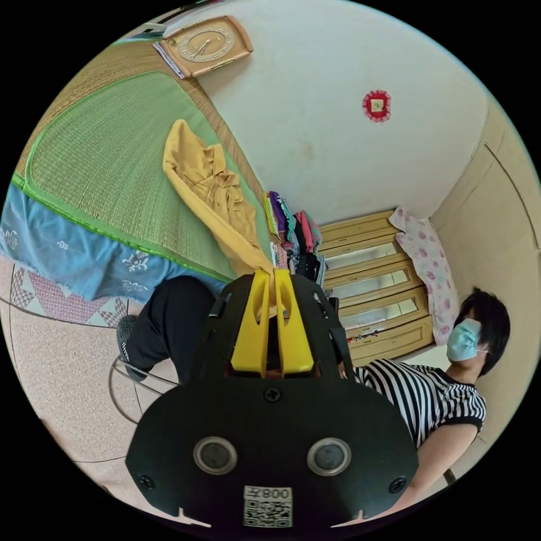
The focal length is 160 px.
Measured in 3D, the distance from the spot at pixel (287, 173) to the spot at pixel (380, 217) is 1.46m.
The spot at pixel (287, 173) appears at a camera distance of 1.18m.
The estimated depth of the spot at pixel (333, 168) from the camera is 1.14m.
